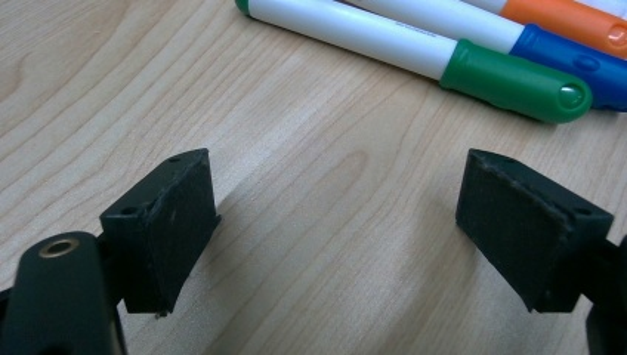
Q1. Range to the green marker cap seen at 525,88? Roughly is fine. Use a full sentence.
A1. The camera is separated from the green marker cap seen at 525,88 by 0.11 m.

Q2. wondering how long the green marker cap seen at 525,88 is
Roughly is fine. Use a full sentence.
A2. The span of the green marker cap seen at 525,88 along its longest direction is 0.05 m.

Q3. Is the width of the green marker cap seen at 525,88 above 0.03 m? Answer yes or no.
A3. no

